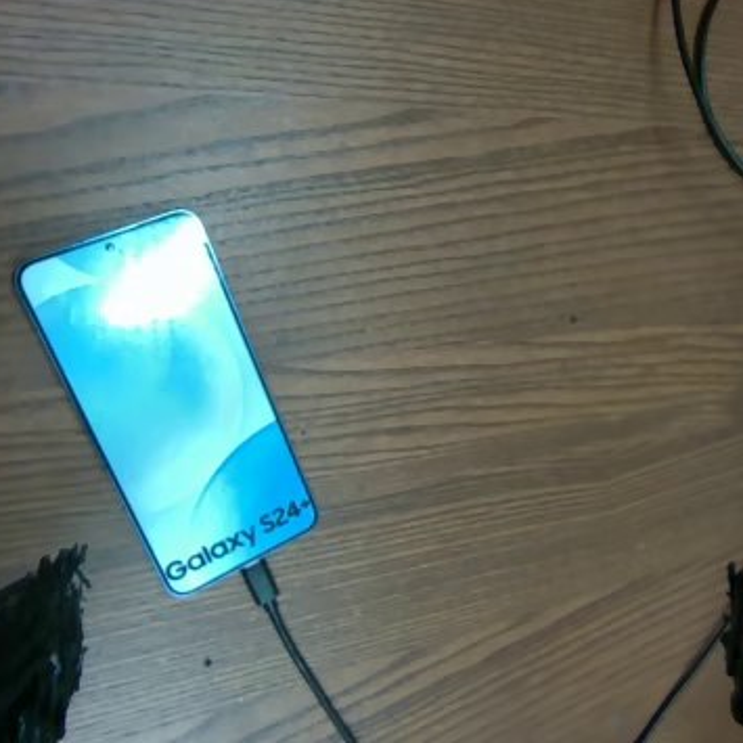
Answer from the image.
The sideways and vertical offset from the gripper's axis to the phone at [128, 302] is 0.116 m to the left and 0.027 m down.
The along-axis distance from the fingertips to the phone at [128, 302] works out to 0.191 m.
